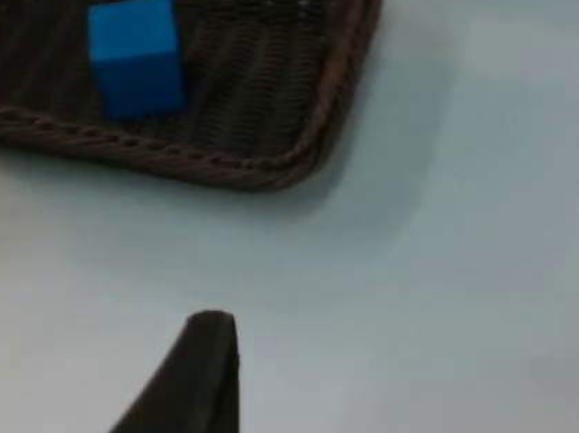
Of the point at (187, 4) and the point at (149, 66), the point at (149, 66) is higher.
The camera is 388 mm above the work surface.
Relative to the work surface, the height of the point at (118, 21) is 64 mm.
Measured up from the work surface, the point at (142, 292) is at 0 mm.
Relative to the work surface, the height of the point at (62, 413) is 0 mm.
